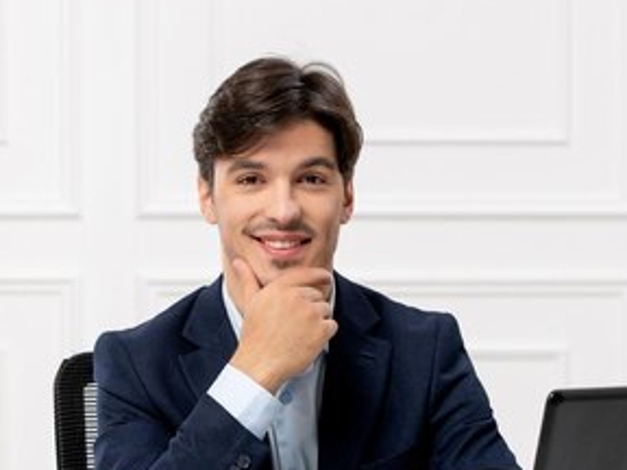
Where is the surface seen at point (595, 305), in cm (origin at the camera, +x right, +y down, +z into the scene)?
(61, 15, 429)

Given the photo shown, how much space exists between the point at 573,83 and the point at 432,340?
2110mm

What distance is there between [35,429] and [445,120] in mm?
1118

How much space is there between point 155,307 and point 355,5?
79 cm

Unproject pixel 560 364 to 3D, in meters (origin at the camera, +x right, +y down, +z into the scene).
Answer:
(0.53, 0.28, 4.27)

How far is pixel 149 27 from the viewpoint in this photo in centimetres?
423

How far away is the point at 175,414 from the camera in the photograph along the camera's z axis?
2.18 metres

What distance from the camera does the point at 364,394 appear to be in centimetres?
221

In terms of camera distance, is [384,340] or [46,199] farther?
[46,199]

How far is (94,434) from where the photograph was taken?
7.53ft

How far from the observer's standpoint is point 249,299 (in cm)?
218

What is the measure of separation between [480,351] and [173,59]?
92 cm

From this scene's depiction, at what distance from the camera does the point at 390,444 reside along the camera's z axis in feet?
7.21

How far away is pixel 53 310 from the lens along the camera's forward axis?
4220mm

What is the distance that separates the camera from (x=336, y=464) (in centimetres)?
215

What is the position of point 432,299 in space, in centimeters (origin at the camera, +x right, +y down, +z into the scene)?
(26, 14, 425)

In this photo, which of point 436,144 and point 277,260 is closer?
point 277,260

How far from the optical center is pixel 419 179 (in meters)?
4.27

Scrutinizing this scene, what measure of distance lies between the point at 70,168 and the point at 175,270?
1.04ft

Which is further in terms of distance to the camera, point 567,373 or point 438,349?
point 567,373

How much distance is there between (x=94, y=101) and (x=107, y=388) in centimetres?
211
